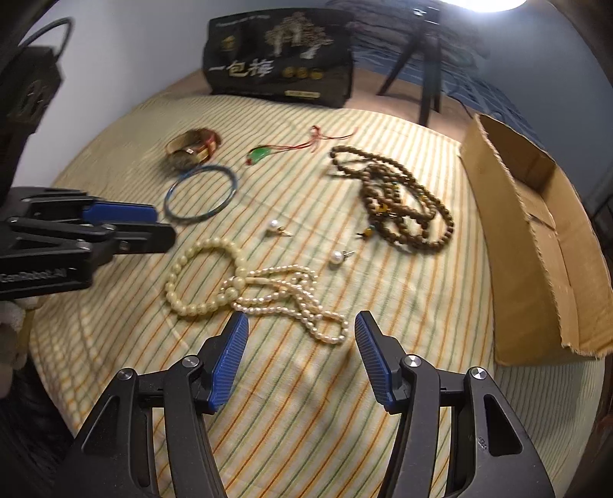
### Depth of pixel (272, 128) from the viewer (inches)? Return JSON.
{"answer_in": 9.7}

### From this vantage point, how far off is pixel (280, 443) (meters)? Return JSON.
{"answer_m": 0.100}

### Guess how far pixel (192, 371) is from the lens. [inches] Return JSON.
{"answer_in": 2.7}

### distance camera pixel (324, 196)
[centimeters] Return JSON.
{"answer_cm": 18.6}

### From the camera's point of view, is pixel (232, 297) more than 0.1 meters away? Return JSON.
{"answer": true}

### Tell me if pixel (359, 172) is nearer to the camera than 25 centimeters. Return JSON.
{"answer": true}

